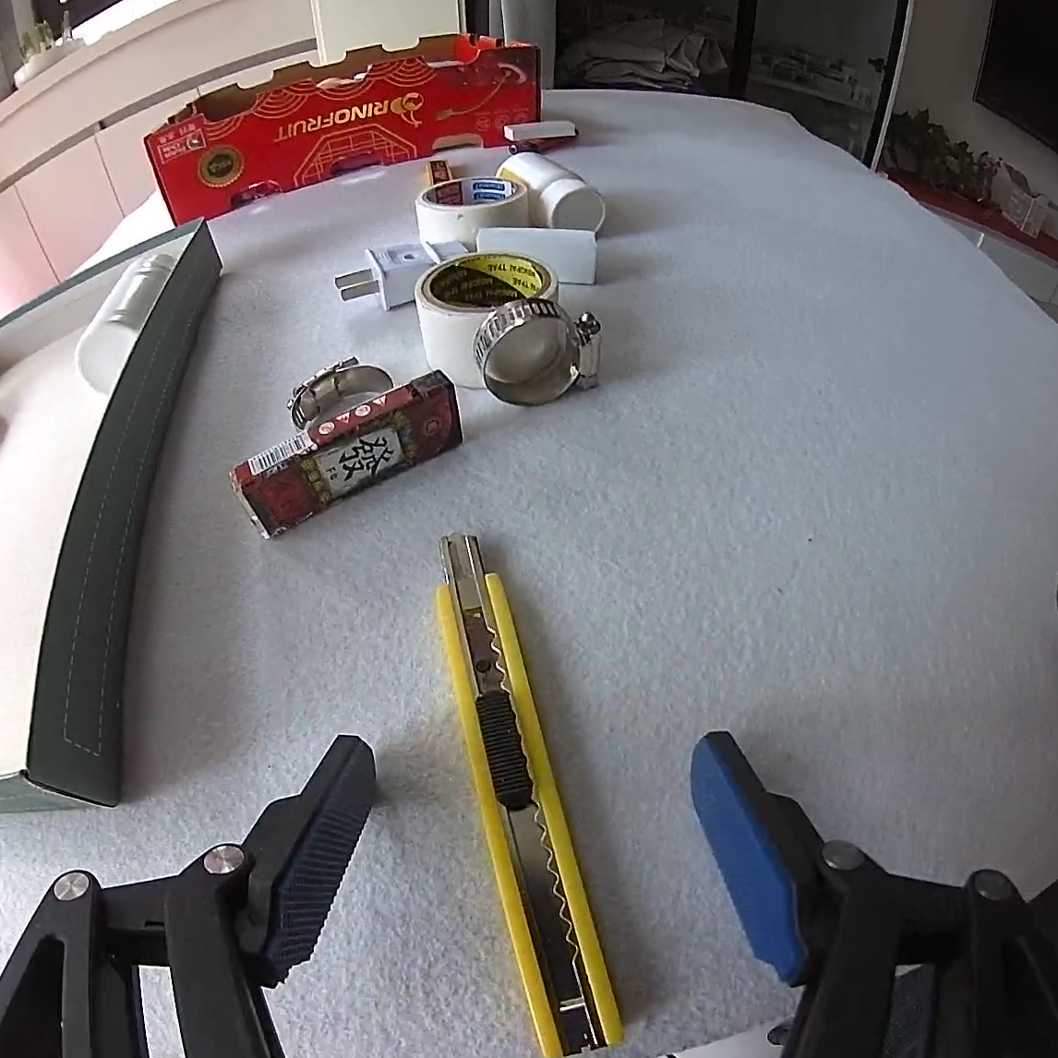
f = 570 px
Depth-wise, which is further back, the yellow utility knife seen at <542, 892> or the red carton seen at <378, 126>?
The red carton
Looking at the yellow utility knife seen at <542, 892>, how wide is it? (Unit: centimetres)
1.6 centimetres
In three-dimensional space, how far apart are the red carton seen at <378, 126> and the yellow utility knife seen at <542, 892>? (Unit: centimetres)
45.6 centimetres
